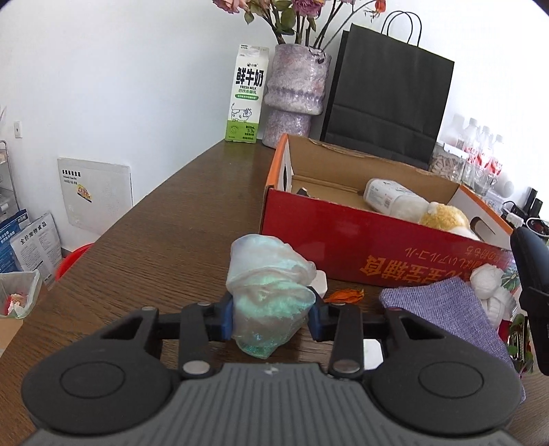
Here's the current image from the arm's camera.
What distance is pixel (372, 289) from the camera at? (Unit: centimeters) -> 21.1 centimeters
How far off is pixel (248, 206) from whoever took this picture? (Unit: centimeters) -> 30.6 centimeters
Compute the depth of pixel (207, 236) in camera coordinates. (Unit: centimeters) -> 24.2 centimeters
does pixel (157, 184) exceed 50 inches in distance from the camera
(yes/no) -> no
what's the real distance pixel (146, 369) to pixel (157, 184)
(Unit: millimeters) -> 816 millimeters
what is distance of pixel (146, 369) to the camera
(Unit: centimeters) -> 5.3 centimeters
